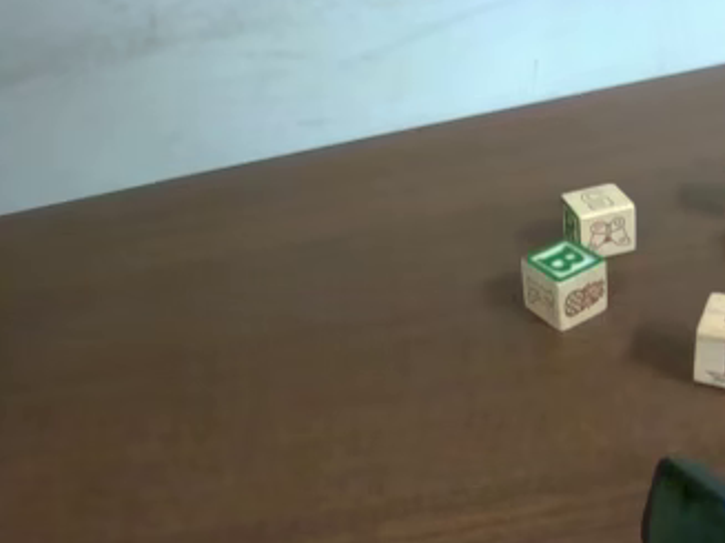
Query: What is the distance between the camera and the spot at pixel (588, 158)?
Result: 51.7cm
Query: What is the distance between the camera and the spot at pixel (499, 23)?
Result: 57.8cm
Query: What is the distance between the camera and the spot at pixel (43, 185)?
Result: 63.0cm
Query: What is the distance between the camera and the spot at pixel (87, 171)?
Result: 62.6cm
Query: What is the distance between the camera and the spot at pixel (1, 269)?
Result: 55.1cm
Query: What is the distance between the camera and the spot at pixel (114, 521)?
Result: 31.9cm
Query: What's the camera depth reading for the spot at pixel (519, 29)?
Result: 58.3cm
